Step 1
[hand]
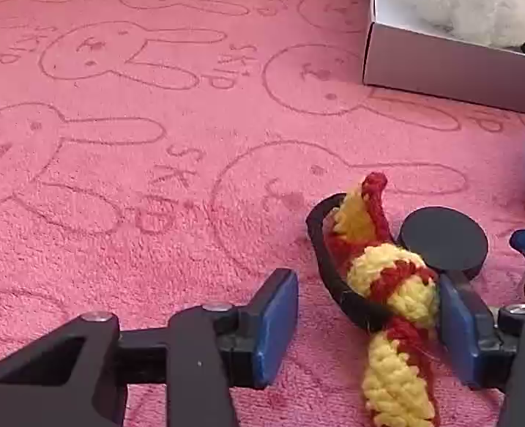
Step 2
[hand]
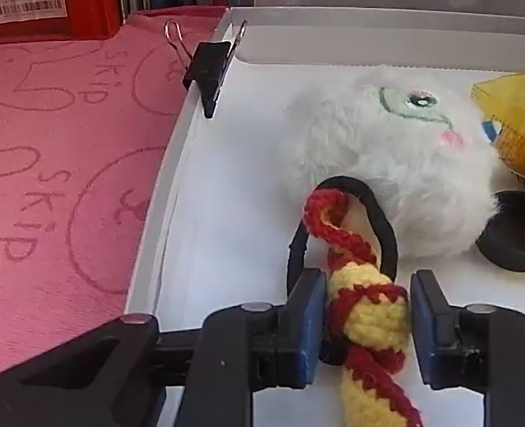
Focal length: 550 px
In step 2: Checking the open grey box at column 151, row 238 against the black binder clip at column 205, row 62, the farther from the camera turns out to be the black binder clip.
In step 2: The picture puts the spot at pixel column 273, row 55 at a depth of 0.280 m.
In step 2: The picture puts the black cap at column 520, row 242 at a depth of 0.179 m.
